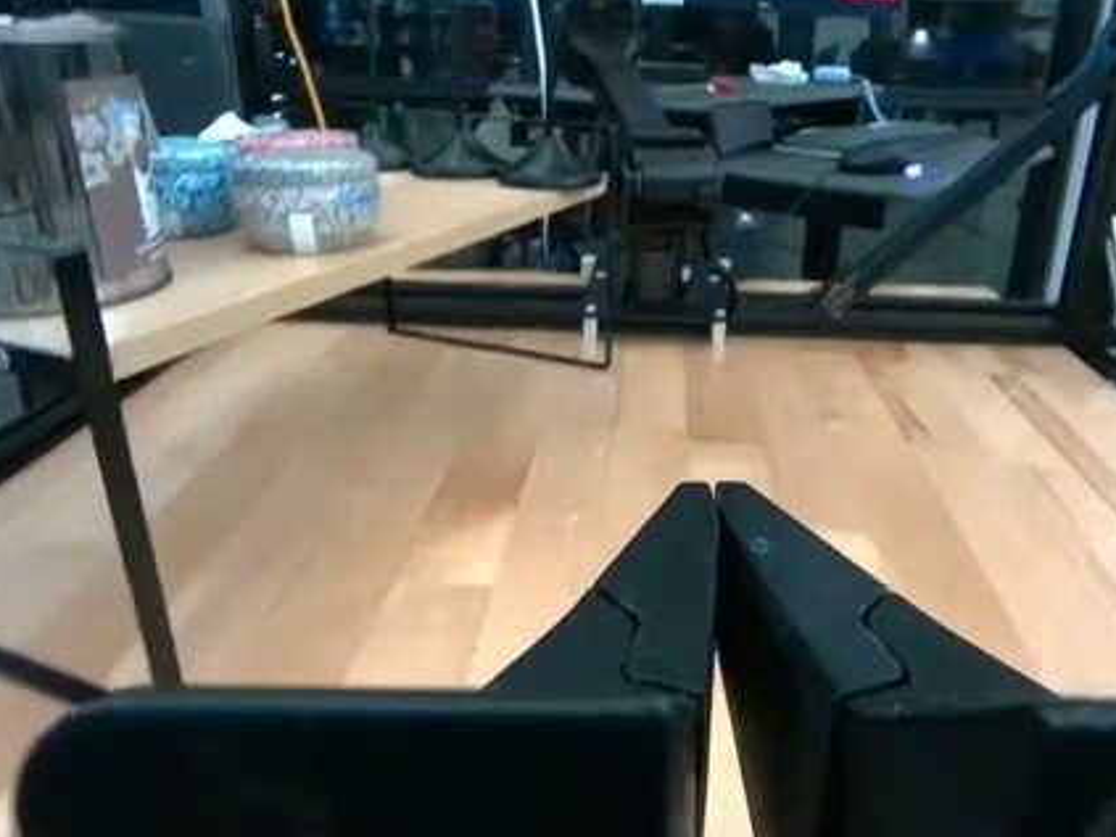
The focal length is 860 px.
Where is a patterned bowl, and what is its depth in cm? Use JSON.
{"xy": [307, 191], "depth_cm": 36.0}
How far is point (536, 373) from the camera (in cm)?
64.4
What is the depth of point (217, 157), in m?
0.394
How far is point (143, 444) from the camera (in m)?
0.518
